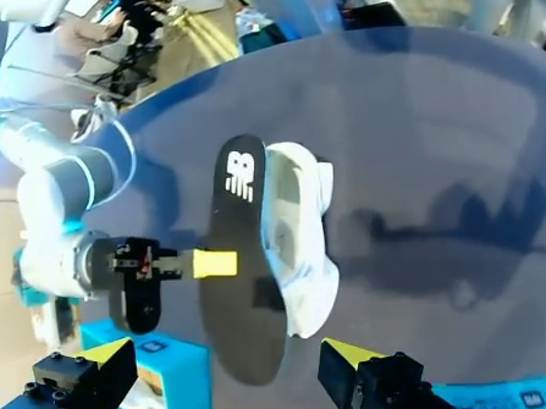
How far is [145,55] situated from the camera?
1.827 m

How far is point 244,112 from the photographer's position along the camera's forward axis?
49.6cm

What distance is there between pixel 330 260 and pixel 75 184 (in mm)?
405

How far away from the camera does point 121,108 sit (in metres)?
1.824

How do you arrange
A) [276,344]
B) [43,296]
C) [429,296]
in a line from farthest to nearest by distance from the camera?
1. [43,296]
2. [429,296]
3. [276,344]

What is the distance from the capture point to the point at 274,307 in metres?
0.212

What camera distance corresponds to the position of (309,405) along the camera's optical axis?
37.2cm

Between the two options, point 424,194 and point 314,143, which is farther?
point 314,143

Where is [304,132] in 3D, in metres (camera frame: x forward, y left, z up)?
(0.442, -0.058, 0.127)

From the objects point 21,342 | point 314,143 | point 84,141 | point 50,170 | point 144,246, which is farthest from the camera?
point 21,342

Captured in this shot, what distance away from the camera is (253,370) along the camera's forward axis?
21.1 cm

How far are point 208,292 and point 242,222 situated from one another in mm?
78

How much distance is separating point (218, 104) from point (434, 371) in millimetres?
656

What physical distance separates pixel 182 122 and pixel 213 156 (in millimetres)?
139

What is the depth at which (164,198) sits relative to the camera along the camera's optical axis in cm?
56.6

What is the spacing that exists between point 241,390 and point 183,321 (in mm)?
203

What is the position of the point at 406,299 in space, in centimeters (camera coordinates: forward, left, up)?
(34.3, -21.2, -13.5)

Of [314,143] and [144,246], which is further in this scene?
[314,143]

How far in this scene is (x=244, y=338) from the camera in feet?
0.718

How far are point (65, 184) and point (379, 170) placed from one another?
466 mm

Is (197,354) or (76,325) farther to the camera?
(76,325)

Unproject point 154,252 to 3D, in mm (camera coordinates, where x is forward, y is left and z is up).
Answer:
(241, 120, -47)

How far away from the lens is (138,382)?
1.733ft
